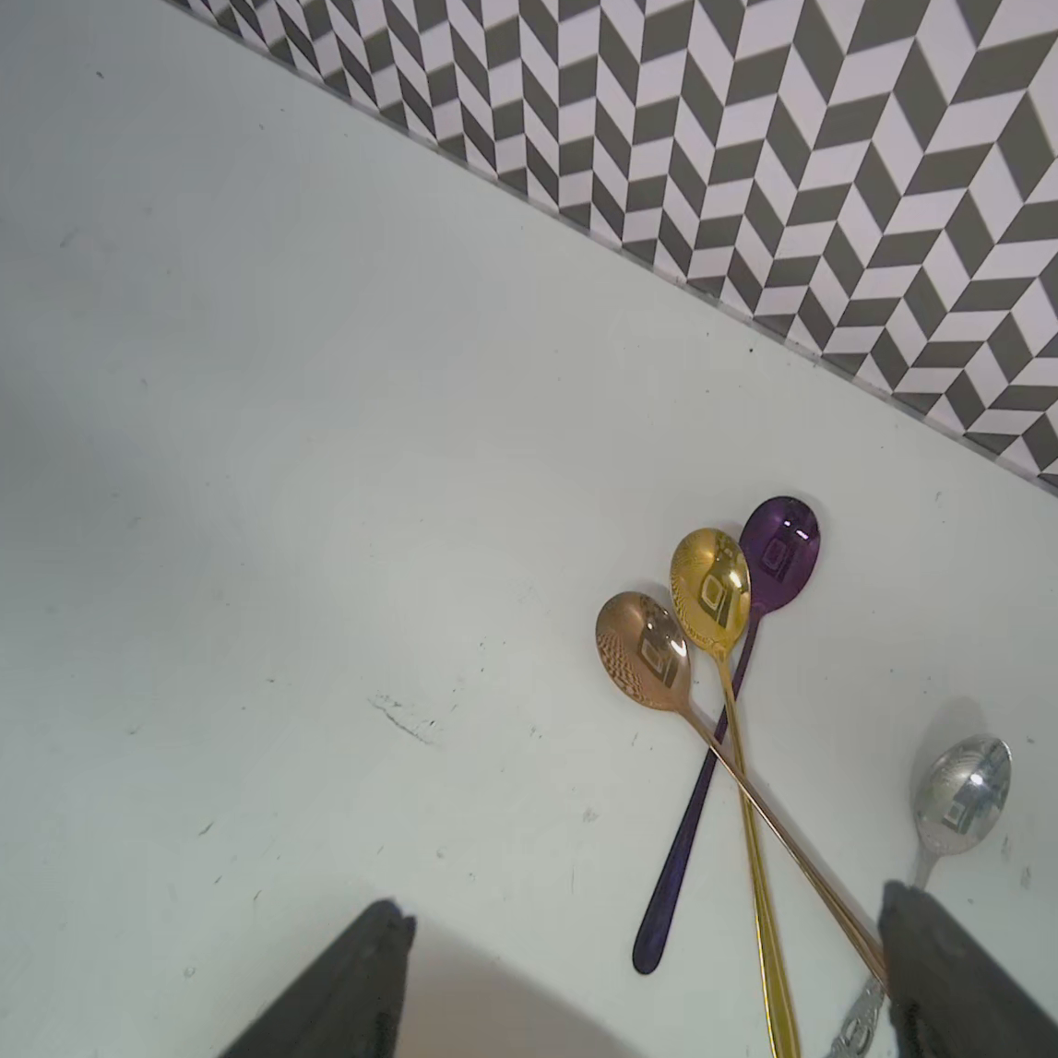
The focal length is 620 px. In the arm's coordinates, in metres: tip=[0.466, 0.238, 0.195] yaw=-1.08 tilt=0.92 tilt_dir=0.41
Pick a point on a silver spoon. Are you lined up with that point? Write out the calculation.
Silver spoon: at (962, 795)
Where the gripper would land if lowered straight down: (559, 896)
Error right in the image ≈ 0.185 m
Error up in the image ≈ 0.041 m
Image right, in the arm's axes = (cos(yaw), sin(yaw)) = (cos(-1.08), sin(-1.08)) = (0.471, -0.882)
Image up, in the arm's axes = (-sin(yaw), cos(yaw)) = (0.882, 0.471)
Move = error right × image right + error up × image up = 0.185 × (0.471, -0.882) + 0.041 × (0.882, 0.471) = (0.123, -0.144) m
Goal = tip + move = (0.466, 0.238) + (0.123, -0.144) = (0.589, 0.094) m
Distance to move = √(0.123² + (-0.144)²) = 0.189 m
Lined up (within 0.02 m)? 0.189 ≥ 0.02, so no
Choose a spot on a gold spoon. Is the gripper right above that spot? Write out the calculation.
Gold spoon: at (709, 568)
Where the gripper would land if lowered straight down: (559, 896)
Error right in the image ≈ 0.071 m
Error up in the image ≈ 0.139 m
Image right, in the arm's axes = (cos(yaw), sin(yaw)) = (cos(-1.08), sin(-1.08)) = (0.471, -0.882)
Image up, in the arm's axes = (-sin(yaw), cos(yaw)) = (0.882, 0.471)
Move = error right × image right + error up × image up = 0.071 × (0.471, -0.882) + 0.139 × (0.882, 0.471) = (0.156, 0.003) m
Goal = tip + move = (0.466, 0.238) + (0.156, 0.003) = (0.622, 0.241) m
Distance to move = √(0.156² + 0.003²) = 0.156 m
Lined up (within 0.02 m)? 0.156 ≥ 0.02, so no
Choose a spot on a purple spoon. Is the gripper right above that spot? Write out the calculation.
Purple spoon: at (778, 541)
Where the gripper would land if lowered straight down: (559, 896)
Error right in the image ≈ 0.111 m
Error up in the image ≈ 0.159 m
Image right, in the arm's axes = (cos(yaw), sin(yaw)) = (cos(-1.08), sin(-1.08)) = (0.471, -0.882)
Image up, in the arm's axes = (-sin(yaw), cos(yaw)) = (0.882, 0.471)
Move = error right × image right + error up × image up = 0.111 × (0.471, -0.882) + 0.159 × (0.882, 0.471) = (0.193, -0.023) m
Goal = tip + move = (0.466, 0.238) + (0.193, -0.023) = (0.659, 0.215) m
Distance to move = √(0.193² + (-0.023)²) = 0.194 m
Lined up (within 0.02 m)? 0.194 ≥ 0.02, so no
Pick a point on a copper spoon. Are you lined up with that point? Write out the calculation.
Copper spoon: at (642, 645)
Where the gripper would land if lowered straight down: (559, 896)
Error right in the image ≈ 0.037 m
Error up in the image ≈ 0.101 m
Image right, in the arm's axes = (cos(yaw), sin(yaw)) = (cos(-1.08), sin(-1.08)) = (0.471, -0.882)
Image up, in the arm's axes = (-sin(yaw), cos(yaw)) = (0.882, 0.471)
Move = error right × image right + error up × image up = 0.037 × (0.471, -0.882) + 0.101 × (0.882, 0.471) = (0.107, 0.015) m
Goal = tip + move = (0.466, 0.238) + (0.107, 0.015) = (0.573, 0.253) m
Distance to move = √(0.107² + 0.015²) = 0.108 m
Lined up (within 0.02 m)? 0.108 ≥ 0.02, so no
